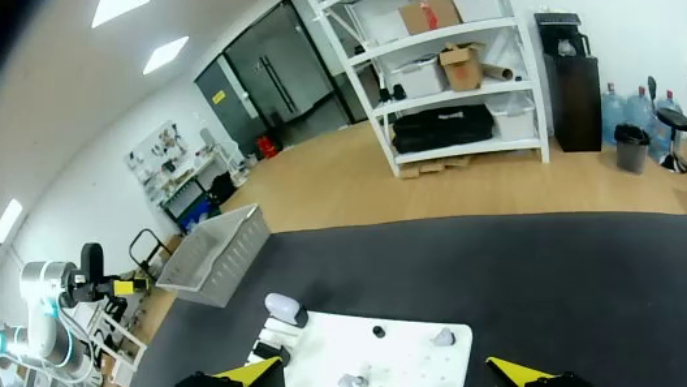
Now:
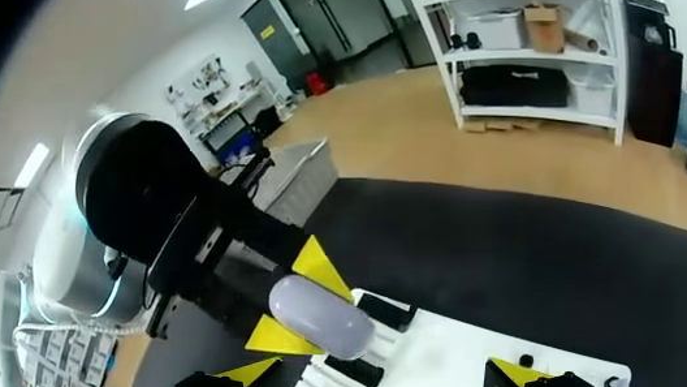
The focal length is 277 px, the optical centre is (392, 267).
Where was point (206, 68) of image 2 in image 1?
[163, 134]
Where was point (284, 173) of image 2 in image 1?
[227, 233]
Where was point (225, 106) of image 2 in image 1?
[183, 173]
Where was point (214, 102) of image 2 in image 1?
[172, 169]
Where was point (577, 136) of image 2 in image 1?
[505, 163]
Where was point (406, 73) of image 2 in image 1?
[348, 129]
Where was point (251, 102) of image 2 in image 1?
[207, 168]
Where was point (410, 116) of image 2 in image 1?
[352, 171]
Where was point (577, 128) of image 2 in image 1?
[504, 156]
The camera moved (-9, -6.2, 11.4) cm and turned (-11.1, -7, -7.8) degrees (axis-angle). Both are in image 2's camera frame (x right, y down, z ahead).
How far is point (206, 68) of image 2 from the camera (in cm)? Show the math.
Match in image 1: (163, 134)
Lens distortion: too large to triangulate
Estimated depth ~ 236.3 cm
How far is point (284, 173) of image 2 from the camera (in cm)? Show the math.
Match in image 1: (227, 233)
Lens distortion: too large to triangulate
Estimated depth ~ 55.0 cm
